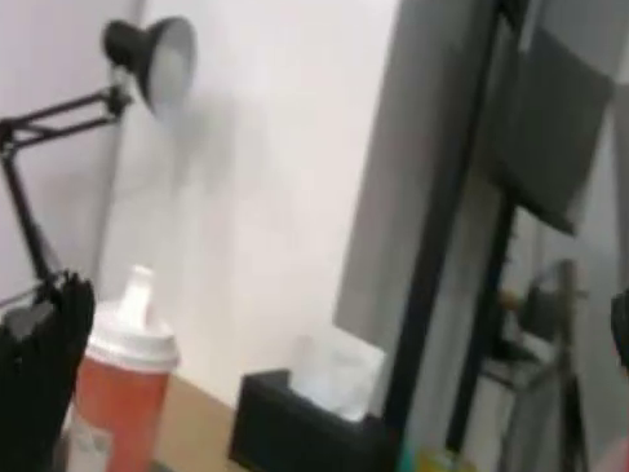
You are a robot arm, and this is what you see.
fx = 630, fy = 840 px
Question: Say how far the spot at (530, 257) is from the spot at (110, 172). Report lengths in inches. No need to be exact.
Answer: roughly 82 inches

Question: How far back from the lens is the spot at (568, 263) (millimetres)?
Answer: roughly 2708 millimetres

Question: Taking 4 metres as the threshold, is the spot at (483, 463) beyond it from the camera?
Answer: no

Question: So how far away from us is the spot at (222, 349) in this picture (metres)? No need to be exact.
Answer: roughly 1.10 metres

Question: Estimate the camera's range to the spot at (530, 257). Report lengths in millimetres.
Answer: roughly 2812 millimetres

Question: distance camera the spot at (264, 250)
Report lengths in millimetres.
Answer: roughly 1075 millimetres

